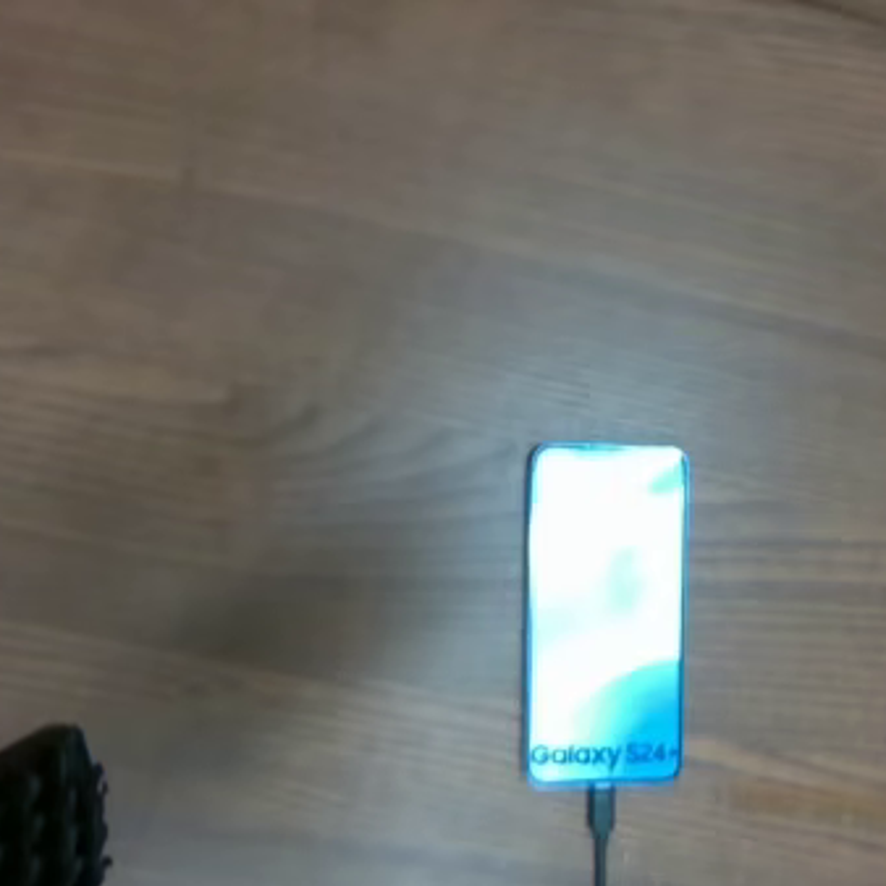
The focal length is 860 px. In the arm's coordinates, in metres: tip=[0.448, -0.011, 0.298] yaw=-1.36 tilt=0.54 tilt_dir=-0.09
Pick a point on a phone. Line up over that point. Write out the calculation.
Phone: pixel (606, 488)
Spot straight below the gripper: (390, 582)
Error right in the image ≈ 0.099 m
Error up in the image ≈ 0.044 m
Image right, in the arm's axes = (cos(yaw), sin(yaw)) = (cos(-1.36), sin(-1.36)) = (0.209, -0.978)
Image up, in the arm's axes = (-sin(yaw), cos(yaw)) = (0.978, 0.209)
Move = error right × image right + error up × image up = 0.099 × (0.209, -0.978) + 0.044 × (0.978, 0.209) = (0.064, -0.088) m
Goal = tip + move = (0.448, -0.011) + (0.064, -0.088) = (0.512, -0.099) m
Length of the move = √(0.064² + (-0.088)²) = 0.109 m
Already lined up (within 0.02 m)? 0.109 ≥ 0.02, so no
